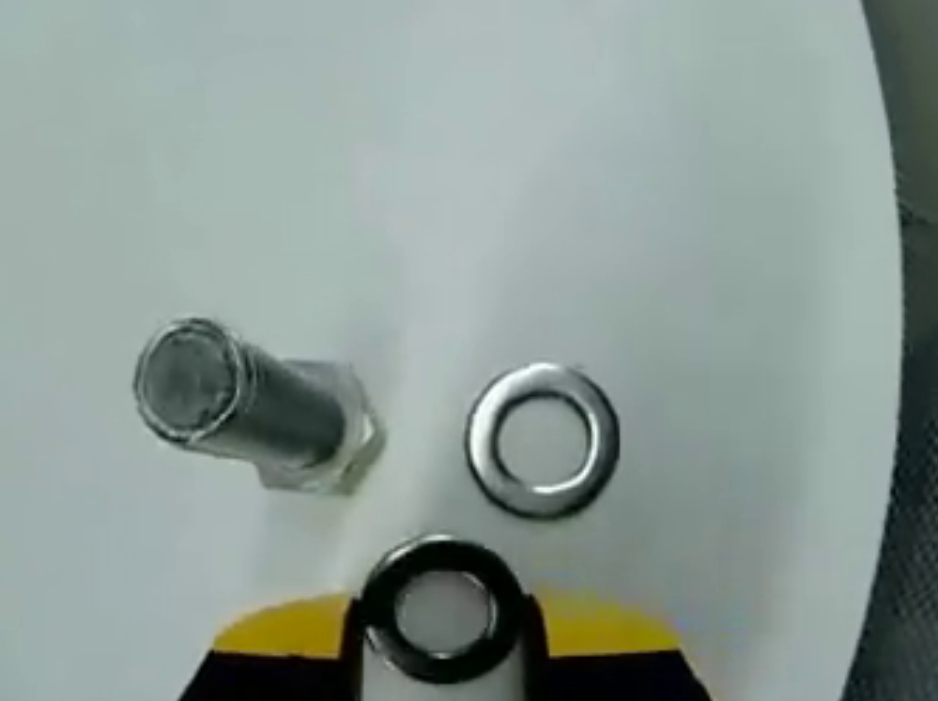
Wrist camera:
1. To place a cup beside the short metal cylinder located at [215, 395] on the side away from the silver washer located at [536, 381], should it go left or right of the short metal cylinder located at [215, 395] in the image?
left
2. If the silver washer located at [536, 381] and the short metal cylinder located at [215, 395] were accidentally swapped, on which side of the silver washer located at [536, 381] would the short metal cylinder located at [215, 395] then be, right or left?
right
